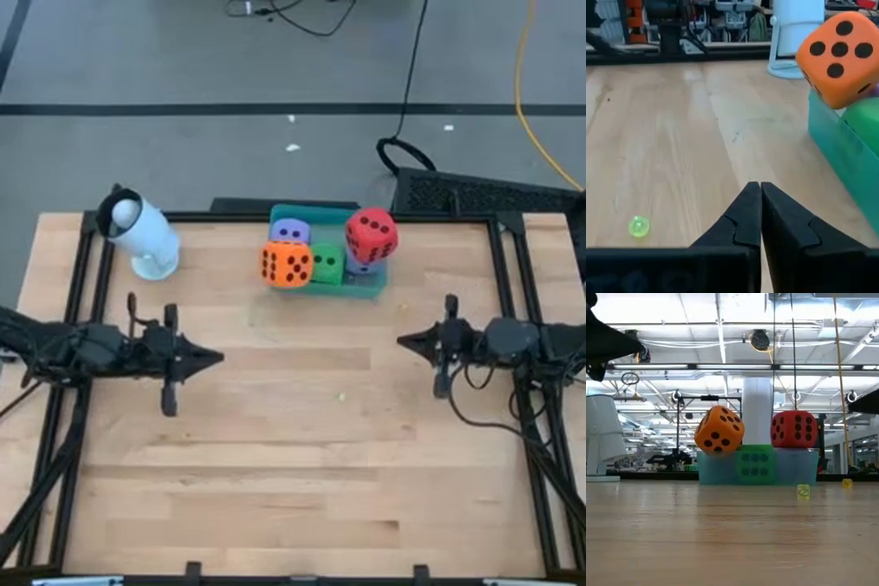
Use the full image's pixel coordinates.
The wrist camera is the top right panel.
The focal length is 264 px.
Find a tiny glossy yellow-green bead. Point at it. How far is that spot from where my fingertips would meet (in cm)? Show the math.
Where the fingertips would meet: at (758, 191), depth ≈ 10.9 cm
Tiny glossy yellow-green bead: at (640, 226), depth ≈ 23.1 cm
Ahead = object depth − fingertip depth = 23.1 − 10.9 = 12.2 cm
Right of the fingertips ≈ -9.2 cm
Down from the fingertips ≈ 5.2 cm
Total distance = √(ahead² + right² + down²) = √(12.2² + (-9.2)² + 5.2²) = 16.1 cm
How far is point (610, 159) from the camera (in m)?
0.322
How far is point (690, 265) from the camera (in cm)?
3.5
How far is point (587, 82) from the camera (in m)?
0.520
